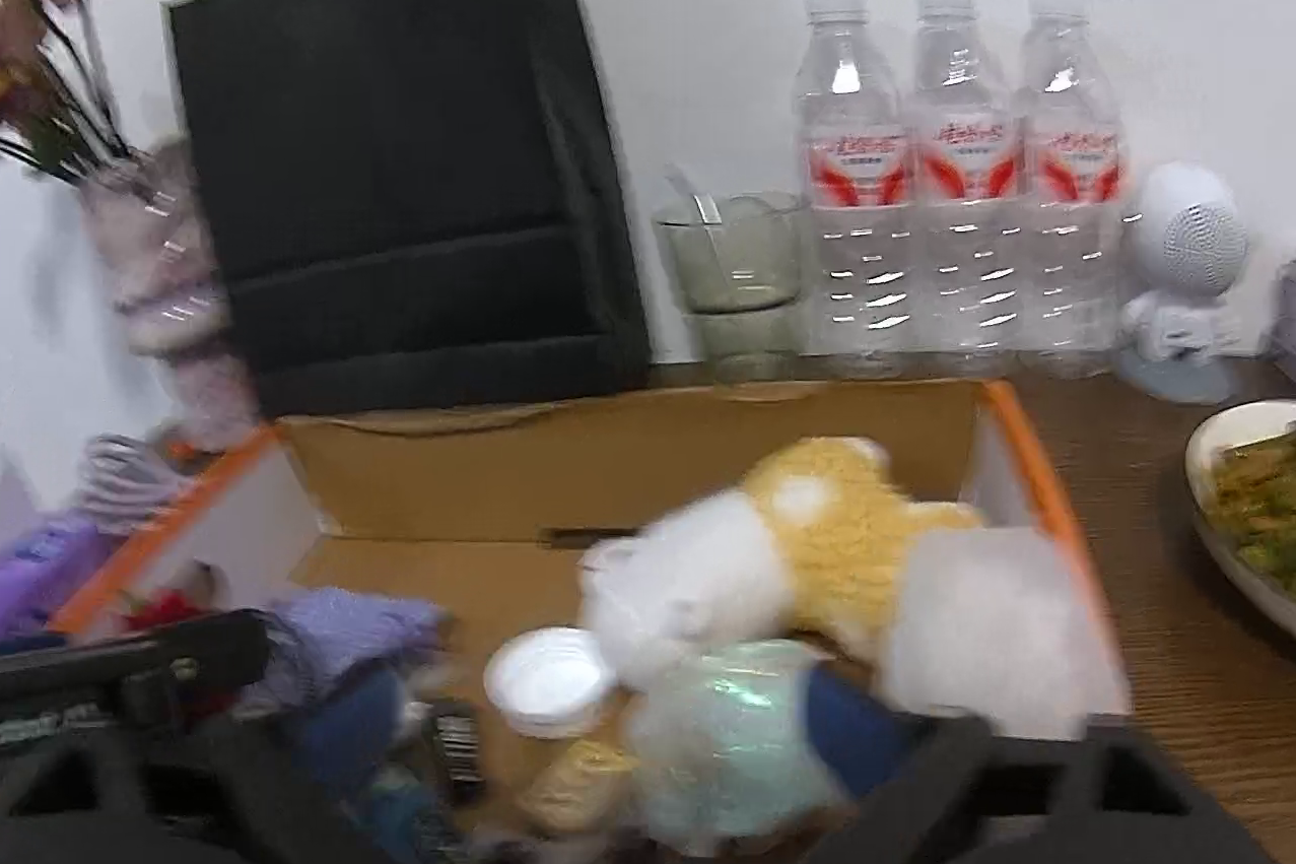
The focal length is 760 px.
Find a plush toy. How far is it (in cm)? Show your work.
Pixel: (805, 546)
Edge pixels: (614, 667), (930, 503)
Size in the image = √((930 − 614)² + (667 − 503)²) = 356 px
True size ≈ 11.4 cm
Depth = focal length × true size / size in the image = 760 × 11.4 / 356 = 24.3 cm
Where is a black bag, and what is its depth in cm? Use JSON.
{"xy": [394, 106], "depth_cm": 35.5}
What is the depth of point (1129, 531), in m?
0.269
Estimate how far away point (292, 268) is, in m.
0.421
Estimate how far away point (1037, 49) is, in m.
0.314
